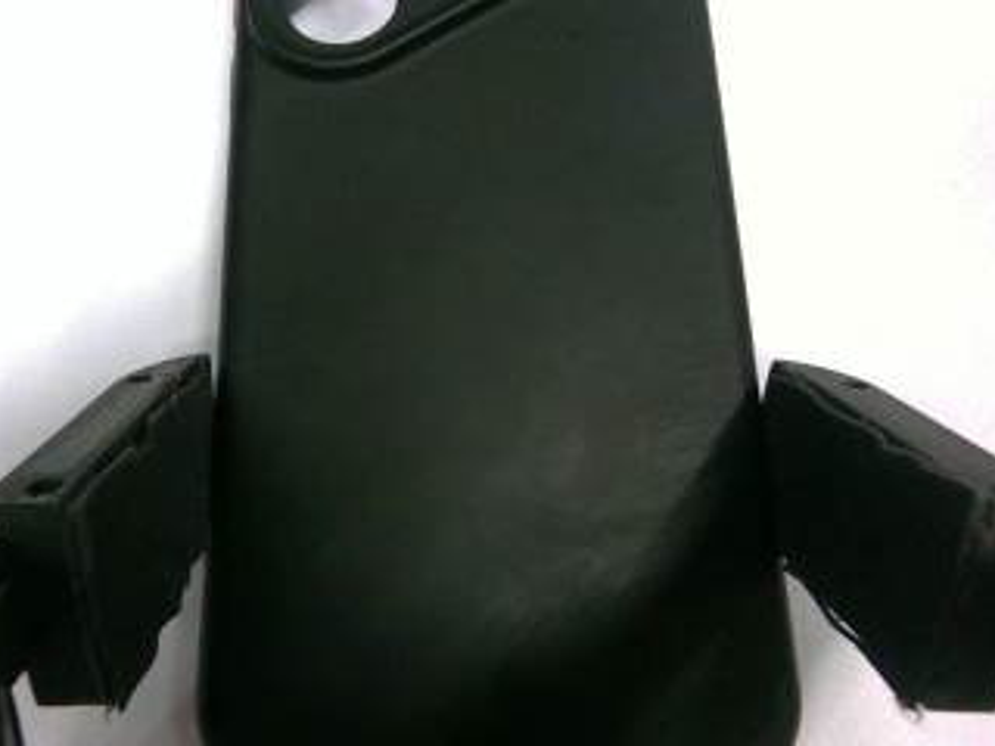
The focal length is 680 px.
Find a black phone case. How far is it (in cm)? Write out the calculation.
Location: (492, 576)
Endpoints: (222, 373), (754, 373)
Span in pixels = 754 - 222 = 532 px
Real span: about 6.9 cm
Depth = focal length * real span / span in pixels = 680 * 6.9 / 532 = 8.8 cm
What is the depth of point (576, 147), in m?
0.090
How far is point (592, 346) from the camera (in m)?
0.085
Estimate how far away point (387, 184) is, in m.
0.089
